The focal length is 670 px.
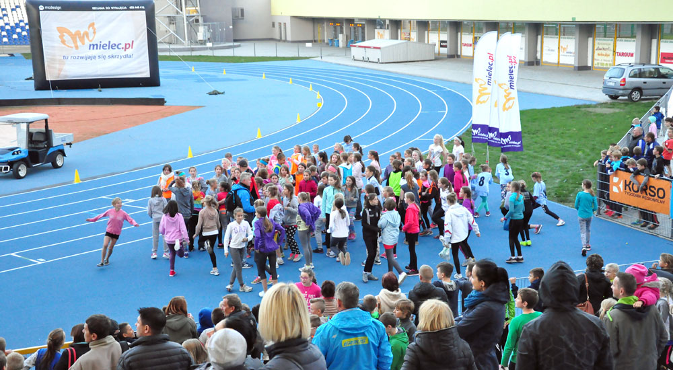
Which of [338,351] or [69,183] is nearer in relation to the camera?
[338,351]

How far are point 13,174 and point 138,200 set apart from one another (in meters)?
6.44

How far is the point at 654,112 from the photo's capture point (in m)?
22.9

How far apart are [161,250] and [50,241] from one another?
10.1ft

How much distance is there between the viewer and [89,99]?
40.0 m

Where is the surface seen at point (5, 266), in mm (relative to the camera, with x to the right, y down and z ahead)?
(-7324, 1796, 14805)

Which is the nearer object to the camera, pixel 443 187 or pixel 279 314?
pixel 279 314

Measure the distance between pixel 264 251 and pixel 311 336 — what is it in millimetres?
4907

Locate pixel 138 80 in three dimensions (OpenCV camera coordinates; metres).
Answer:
(-13.50, -7.13, 45.53)

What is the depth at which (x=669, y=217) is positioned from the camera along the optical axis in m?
15.2

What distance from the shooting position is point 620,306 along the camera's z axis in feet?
20.8

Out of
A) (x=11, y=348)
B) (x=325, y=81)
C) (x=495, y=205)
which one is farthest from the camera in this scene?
(x=325, y=81)

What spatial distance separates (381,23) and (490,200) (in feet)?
177

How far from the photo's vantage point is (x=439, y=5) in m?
54.5

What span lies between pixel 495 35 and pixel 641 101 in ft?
54.1

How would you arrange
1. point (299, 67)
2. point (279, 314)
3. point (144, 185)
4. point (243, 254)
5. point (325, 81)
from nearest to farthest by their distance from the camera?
point (279, 314) < point (243, 254) < point (144, 185) < point (325, 81) < point (299, 67)

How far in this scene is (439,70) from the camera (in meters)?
50.9

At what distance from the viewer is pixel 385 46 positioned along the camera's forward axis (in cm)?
5644

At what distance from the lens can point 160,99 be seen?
129ft

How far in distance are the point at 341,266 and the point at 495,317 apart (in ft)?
27.4

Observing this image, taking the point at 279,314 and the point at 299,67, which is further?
the point at 299,67

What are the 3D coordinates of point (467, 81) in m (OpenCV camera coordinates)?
(8.69, -6.91, 44.41)

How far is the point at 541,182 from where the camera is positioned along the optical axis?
16.0m
